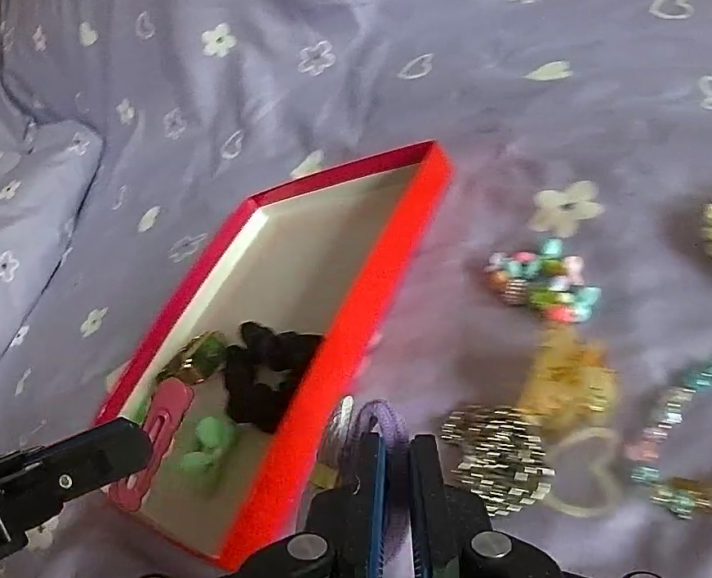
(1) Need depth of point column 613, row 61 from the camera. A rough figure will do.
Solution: about 12 inches
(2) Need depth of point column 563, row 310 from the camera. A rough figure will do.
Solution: about 8 inches
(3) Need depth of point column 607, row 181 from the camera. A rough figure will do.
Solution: about 10 inches
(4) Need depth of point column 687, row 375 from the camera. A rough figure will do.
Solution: about 6 inches
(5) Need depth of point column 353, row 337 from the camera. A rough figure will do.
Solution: about 10 inches
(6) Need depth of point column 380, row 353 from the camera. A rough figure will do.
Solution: about 10 inches
